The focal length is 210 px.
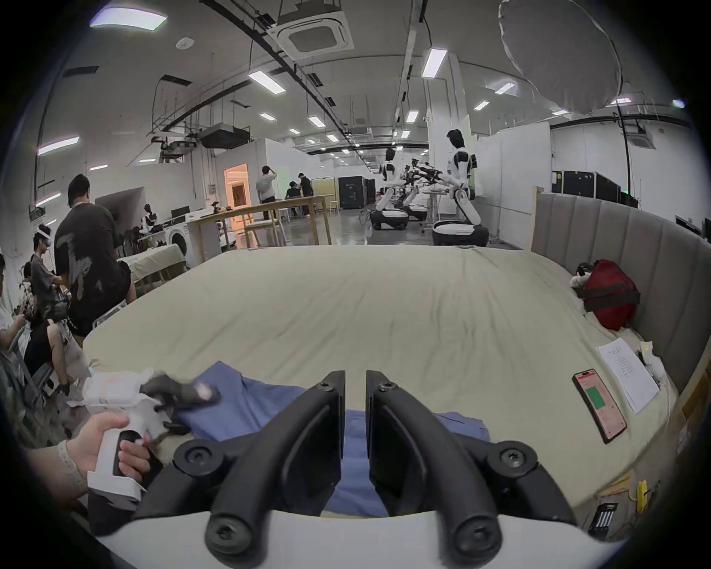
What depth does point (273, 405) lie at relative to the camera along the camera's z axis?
0.27m

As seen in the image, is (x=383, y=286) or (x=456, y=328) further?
(x=383, y=286)

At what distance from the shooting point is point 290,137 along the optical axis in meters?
6.87

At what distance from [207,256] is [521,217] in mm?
4317

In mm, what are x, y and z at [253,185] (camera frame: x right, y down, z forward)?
(-3520, -3443, 6215)

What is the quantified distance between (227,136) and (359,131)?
190.43 inches

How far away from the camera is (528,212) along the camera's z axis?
79.64 inches

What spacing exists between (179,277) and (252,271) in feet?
1.77

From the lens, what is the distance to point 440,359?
0.34 metres

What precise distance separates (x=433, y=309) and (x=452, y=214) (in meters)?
5.04

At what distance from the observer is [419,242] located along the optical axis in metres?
3.00

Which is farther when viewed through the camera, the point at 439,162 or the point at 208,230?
the point at 439,162

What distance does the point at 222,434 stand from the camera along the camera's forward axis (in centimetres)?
20.8

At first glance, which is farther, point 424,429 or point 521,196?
point 521,196

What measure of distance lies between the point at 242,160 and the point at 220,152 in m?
1.27

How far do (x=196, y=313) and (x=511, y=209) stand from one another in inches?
137.43

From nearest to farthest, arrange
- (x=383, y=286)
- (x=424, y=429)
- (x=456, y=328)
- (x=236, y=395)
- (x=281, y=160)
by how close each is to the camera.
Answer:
(x=424, y=429), (x=236, y=395), (x=456, y=328), (x=383, y=286), (x=281, y=160)

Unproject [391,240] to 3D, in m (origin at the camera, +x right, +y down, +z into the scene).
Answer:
(0.567, -0.692, 3.200)

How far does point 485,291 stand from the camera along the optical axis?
21.93 inches

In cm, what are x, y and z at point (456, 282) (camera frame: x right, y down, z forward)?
(32.6, -0.8, 63.3)

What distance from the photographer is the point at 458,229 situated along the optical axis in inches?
88.20

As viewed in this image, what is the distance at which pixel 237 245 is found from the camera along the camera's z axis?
395.1 cm

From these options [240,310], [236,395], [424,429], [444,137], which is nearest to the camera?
[424,429]
